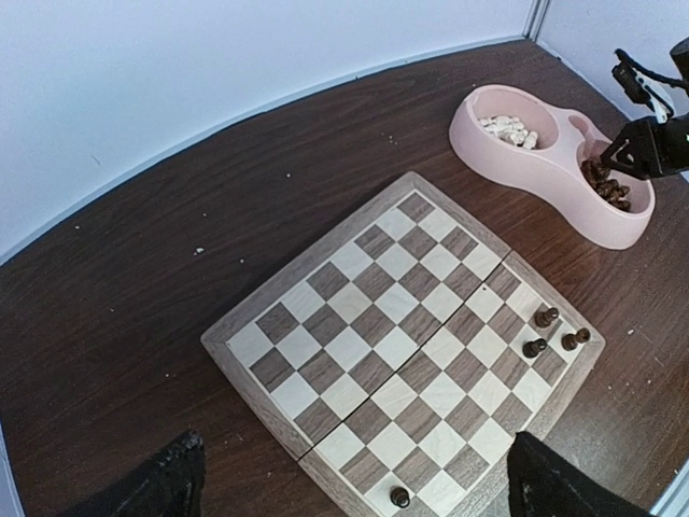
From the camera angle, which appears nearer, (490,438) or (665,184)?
(490,438)

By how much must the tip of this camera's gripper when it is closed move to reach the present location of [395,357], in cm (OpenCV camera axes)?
(3.5, 2.3, 21.3)

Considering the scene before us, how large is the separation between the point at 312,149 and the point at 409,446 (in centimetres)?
36.1

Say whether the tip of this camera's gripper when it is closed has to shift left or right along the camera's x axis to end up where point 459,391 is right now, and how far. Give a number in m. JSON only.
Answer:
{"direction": "right", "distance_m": 0.089}

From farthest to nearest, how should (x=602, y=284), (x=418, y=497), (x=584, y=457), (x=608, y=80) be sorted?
(x=608, y=80)
(x=602, y=284)
(x=584, y=457)
(x=418, y=497)

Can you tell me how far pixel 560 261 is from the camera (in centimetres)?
37.5

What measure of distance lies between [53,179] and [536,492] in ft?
1.957

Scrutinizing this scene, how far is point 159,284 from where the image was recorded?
0.364m

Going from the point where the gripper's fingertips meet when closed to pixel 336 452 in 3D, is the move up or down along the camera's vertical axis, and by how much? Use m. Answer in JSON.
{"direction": "down", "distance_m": 0.097}

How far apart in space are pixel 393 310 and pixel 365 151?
22.4 centimetres

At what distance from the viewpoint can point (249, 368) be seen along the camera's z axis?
30.1cm

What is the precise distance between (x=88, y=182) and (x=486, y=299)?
21.51 inches

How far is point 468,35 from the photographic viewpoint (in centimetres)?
58.4

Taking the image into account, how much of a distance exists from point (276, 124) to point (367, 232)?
0.761 ft

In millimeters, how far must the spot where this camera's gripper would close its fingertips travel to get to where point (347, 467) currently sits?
203

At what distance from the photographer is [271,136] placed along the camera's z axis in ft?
1.510

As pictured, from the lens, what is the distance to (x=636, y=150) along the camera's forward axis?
0.307 metres

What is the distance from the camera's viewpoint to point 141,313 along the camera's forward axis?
1.145 ft

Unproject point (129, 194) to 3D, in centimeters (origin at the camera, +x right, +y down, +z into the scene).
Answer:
(-30.7, -10.2, 42.4)

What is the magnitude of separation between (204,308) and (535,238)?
1.238ft

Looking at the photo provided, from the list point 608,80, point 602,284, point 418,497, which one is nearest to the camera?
point 418,497

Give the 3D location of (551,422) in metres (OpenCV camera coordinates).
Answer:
(0.179, 0.139, 0.276)

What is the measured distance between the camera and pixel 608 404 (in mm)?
301

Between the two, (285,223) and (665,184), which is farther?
(665,184)

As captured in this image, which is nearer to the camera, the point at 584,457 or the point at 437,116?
the point at 584,457

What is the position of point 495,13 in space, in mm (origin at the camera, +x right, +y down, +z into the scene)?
(282, -508, 561)

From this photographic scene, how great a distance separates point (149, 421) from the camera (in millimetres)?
299
